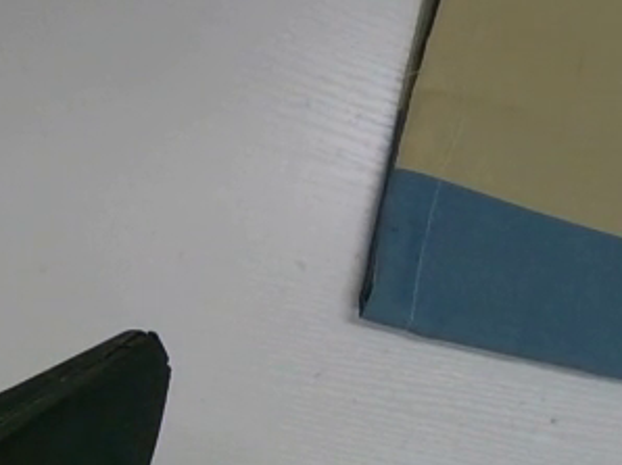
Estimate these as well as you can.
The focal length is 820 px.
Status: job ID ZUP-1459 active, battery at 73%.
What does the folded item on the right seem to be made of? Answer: Woven fabric
The placemat at 581,103 is how far from the camera (centimeters)? No need to be exact. Don't use digits. Answer: Thirty-six centimetres
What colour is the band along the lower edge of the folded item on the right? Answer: The band is blue.
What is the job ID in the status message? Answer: The job ID is ZUP-1459.
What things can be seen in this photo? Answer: Folded two-tone cloth, white surface, dark gripper finger
Work out how far pixel 577,303 is from the camera's viewpoint. Give it in centimeters. No need to be exact. Don't use digits. Answer: Thirty-six centimetres
